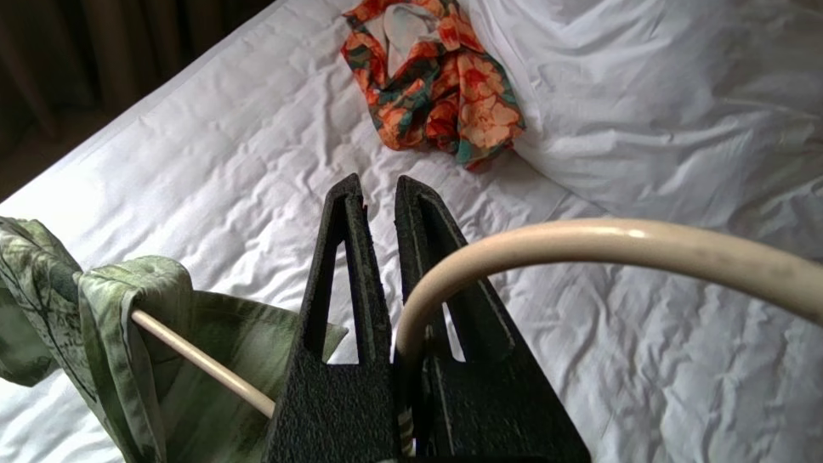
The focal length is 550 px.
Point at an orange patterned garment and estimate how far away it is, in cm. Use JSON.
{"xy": [434, 84], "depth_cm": 90.8}
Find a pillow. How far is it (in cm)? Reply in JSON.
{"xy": [676, 23], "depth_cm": 77.4}
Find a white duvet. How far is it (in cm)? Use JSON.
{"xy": [699, 380], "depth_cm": 77.6}
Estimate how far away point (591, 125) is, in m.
0.860
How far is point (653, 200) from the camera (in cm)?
86.0
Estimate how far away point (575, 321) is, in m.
0.811
